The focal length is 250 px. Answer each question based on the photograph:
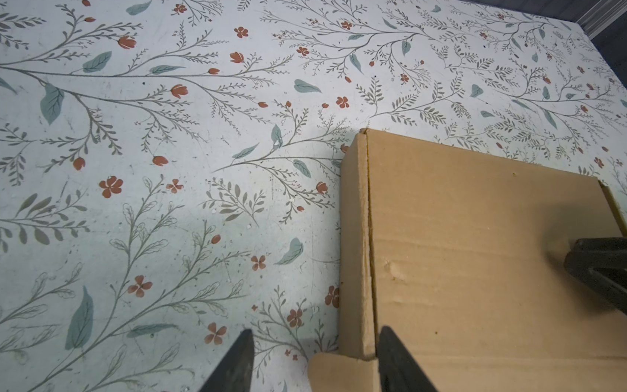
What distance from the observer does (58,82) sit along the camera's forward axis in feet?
0.73

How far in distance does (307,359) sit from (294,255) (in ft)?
0.24

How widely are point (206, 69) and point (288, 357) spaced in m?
0.27

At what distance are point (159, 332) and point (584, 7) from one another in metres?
0.94

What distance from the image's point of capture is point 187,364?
16.8 centimetres

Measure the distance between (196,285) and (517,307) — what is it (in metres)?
0.24

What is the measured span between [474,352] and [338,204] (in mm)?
144

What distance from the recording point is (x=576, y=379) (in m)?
0.17

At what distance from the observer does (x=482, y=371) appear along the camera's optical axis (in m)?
0.16

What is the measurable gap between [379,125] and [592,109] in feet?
1.38

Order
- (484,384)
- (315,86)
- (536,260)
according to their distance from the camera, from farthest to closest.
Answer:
1. (315,86)
2. (536,260)
3. (484,384)

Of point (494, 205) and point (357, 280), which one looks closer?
point (357, 280)

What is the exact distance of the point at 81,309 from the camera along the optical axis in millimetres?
166

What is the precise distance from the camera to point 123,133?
21.8cm

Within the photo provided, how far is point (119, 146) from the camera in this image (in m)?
0.21

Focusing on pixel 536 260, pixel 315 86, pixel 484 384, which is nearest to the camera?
pixel 484 384

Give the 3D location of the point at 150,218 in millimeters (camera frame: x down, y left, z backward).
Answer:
(17, 128, -197)

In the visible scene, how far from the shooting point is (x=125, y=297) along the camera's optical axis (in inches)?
6.84

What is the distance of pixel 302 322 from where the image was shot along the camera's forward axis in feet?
0.63

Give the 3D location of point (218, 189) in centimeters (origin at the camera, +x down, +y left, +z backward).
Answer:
(-0.5, 8.3, -21.9)

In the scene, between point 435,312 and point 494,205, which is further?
point 494,205

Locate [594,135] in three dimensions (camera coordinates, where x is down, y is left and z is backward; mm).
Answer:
(-89, -445, -390)

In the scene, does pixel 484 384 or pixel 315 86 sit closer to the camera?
pixel 484 384
